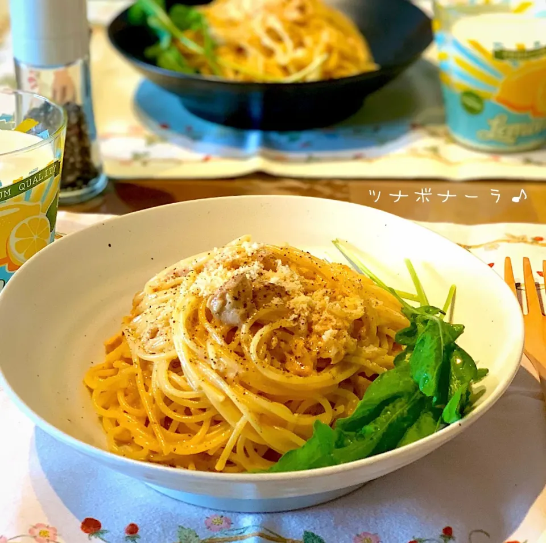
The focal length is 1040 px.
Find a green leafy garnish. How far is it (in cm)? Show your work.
Pixel: (399, 389)
Opposite edges: (295, 470), (454, 286)
Apparent size = √((454 - 295)² + (470 - 286)²) = 243 px
True size ≈ 10.0 cm
Distance = focal length × true size / apparent size = 1040 × 10.0 / 243 = 42.8 cm
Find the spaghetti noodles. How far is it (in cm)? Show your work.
Pixel: (242, 357)
Opposite edges: (96, 411), (394, 300)
Apparent size = √((394 - 96)² + (411 - 300)²) = 318 px
True size ≈ 14.7 cm
Distance = focal length × true size / apparent size = 1040 × 14.7 / 318 = 48.1 cm
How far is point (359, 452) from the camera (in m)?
0.410
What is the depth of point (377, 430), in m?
0.418
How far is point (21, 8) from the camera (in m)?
0.615
